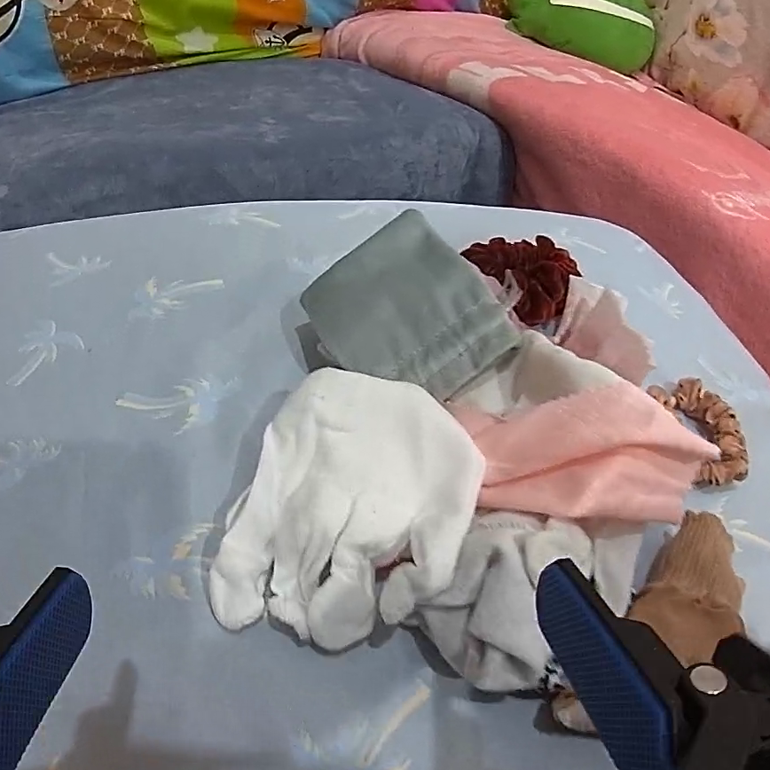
**Give me the depth of the pink cloth at (605, 128). No need to be exact.**
50 centimeters.

**Compare the depth of the dark red scrunchie at (541, 268) and the grey pouch at (403, 308). Which is farther?**
The dark red scrunchie.

**Work out whether the white glove at (369, 472) or the blue-grey cushion at (275, 128) is the more distant one.**
The blue-grey cushion.

**What's the actual width across the white glove at (369, 472)? No need to be exact.**
7 centimeters.

